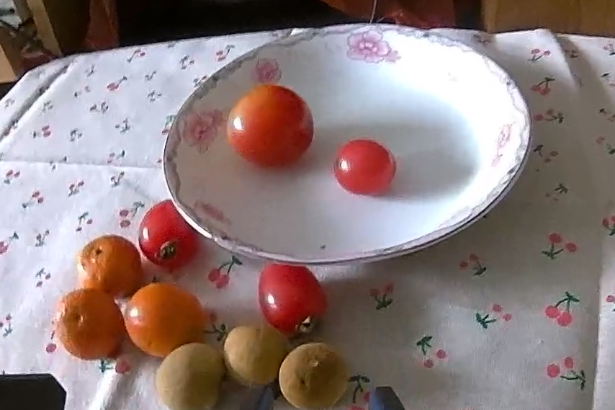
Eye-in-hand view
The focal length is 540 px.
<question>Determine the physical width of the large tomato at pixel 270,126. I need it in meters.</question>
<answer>I'd estimate 0.043 m.</answer>
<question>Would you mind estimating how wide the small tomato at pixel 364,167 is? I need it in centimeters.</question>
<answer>2.9 cm</answer>
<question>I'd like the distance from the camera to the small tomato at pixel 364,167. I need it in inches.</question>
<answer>Maybe 9.7 in.</answer>
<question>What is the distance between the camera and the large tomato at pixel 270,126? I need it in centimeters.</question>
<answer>Roughly 25.3 cm from the viewpoint.</answer>
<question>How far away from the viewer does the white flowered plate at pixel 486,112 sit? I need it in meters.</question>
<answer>Close to 0.265 m.</answer>
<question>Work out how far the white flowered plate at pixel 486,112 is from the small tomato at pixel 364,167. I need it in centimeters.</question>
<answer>Around 7.9 cm.</answer>
